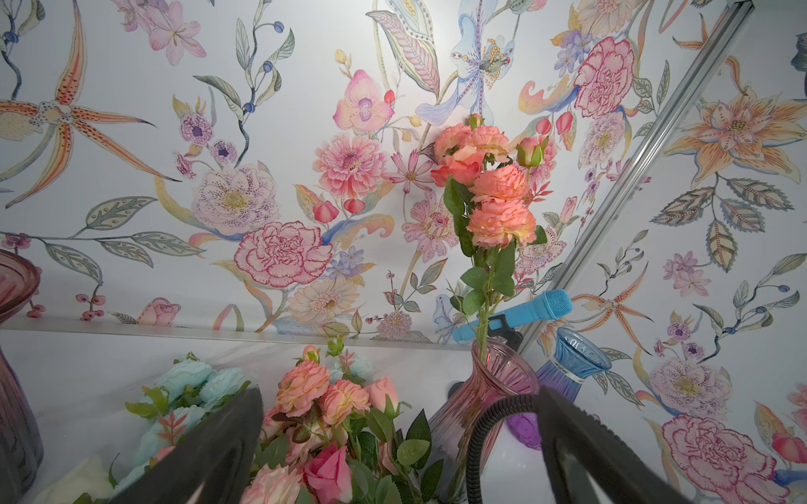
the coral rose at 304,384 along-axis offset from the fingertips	17.1 cm
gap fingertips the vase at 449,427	36.3 cm
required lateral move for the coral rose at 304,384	left
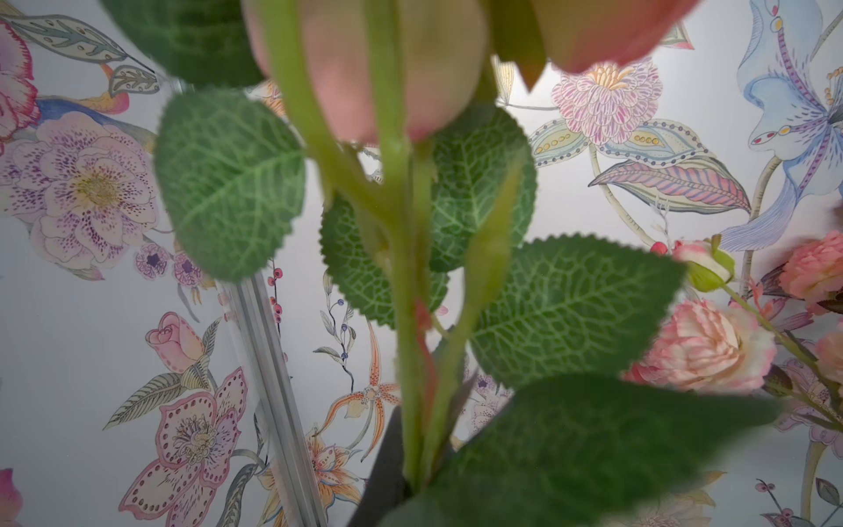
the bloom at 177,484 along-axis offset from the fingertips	12.7 cm
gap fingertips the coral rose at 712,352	19.5 cm
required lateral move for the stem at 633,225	right
